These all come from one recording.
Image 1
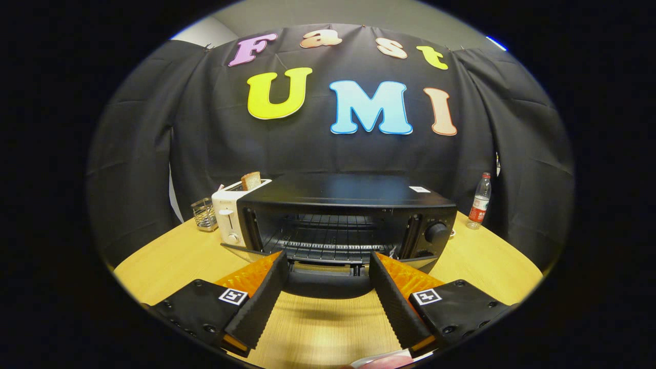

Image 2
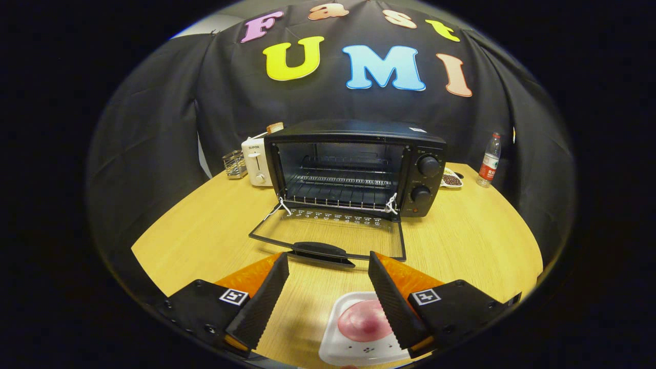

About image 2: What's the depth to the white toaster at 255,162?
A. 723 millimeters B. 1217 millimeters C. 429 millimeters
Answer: C
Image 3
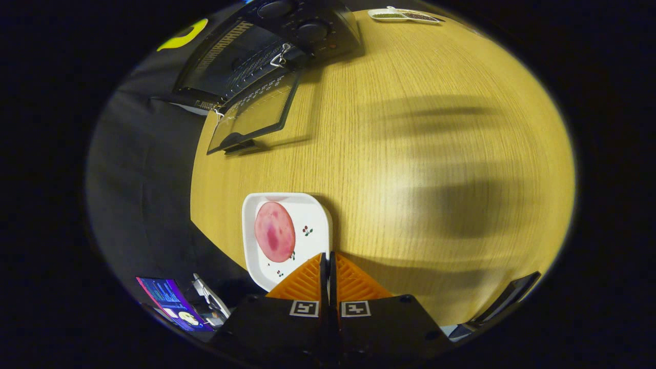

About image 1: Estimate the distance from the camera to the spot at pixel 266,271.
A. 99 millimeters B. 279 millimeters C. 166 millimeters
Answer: A
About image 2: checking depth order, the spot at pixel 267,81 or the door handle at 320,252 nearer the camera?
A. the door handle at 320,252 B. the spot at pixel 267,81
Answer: A
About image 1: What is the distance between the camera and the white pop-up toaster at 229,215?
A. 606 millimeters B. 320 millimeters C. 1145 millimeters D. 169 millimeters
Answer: B
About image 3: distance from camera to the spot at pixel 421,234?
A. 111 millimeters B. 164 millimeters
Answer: A
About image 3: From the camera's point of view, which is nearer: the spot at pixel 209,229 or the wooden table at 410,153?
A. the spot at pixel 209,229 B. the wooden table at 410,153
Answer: B
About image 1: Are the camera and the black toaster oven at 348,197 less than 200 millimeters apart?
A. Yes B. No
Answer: B
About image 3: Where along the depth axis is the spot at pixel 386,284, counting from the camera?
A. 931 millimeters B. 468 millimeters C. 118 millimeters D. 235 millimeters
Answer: C
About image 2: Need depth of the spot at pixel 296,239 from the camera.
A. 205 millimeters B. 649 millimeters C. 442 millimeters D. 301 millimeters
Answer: D
